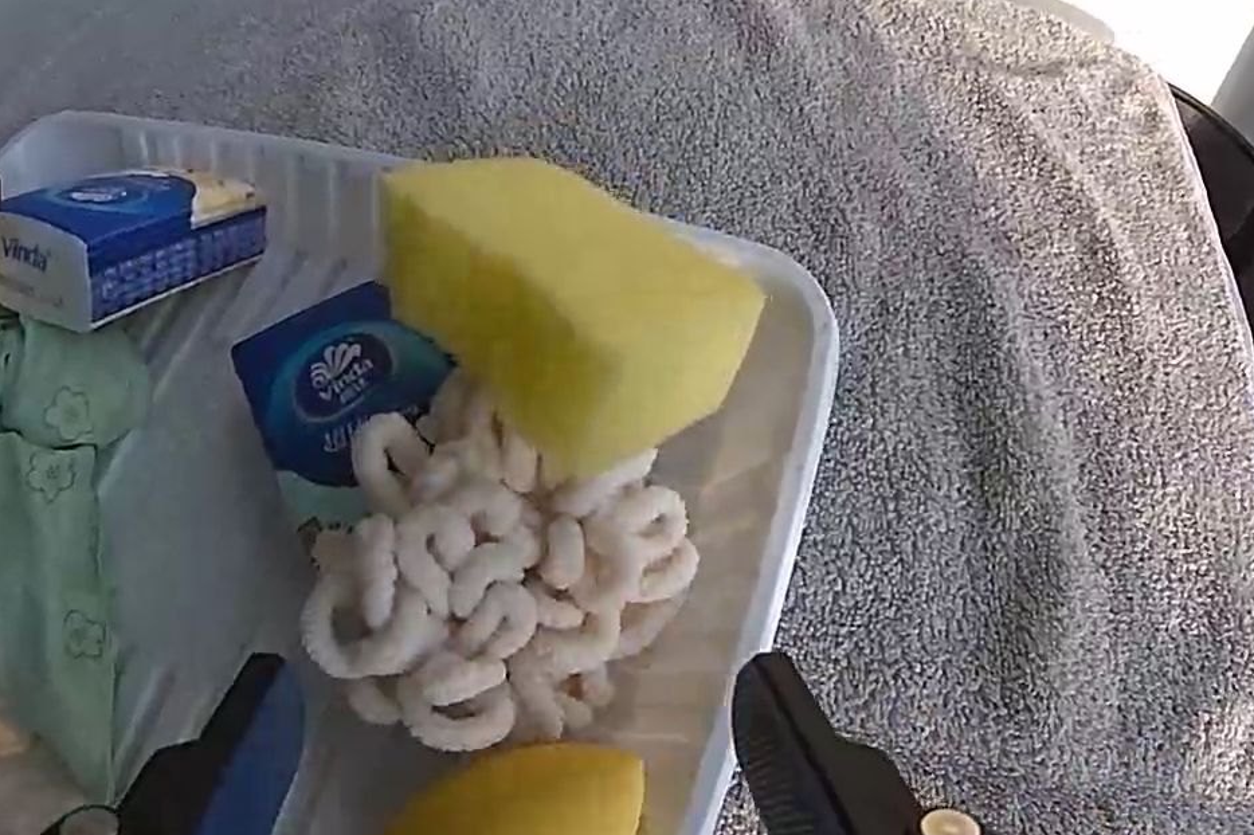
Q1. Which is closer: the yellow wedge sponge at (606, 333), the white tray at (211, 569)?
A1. the yellow wedge sponge

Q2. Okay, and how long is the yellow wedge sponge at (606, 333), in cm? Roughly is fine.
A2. 7 centimetres

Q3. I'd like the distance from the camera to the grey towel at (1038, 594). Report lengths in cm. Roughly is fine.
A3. 17 centimetres

